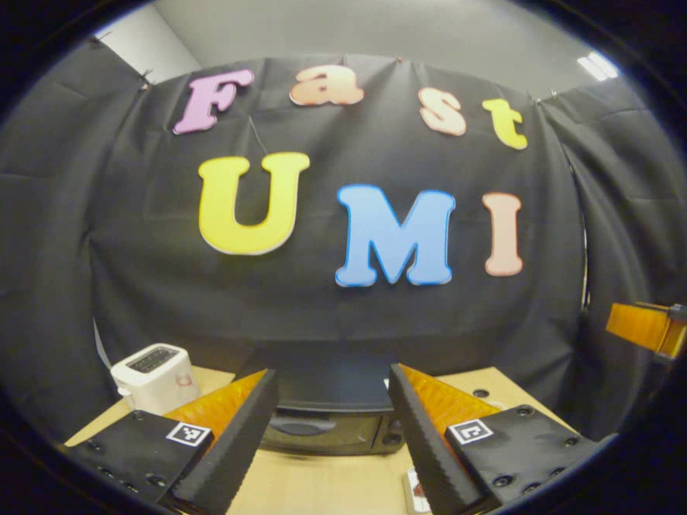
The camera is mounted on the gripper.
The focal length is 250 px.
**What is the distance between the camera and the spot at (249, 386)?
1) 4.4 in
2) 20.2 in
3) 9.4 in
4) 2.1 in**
1)

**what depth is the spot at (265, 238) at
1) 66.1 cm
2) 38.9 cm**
1)

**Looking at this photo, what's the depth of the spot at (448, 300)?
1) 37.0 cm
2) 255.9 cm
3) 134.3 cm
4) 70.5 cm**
4)

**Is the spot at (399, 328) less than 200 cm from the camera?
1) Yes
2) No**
1)

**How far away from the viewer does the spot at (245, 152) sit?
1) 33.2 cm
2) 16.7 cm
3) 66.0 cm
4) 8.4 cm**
3)

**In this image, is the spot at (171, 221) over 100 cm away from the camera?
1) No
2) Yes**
1)

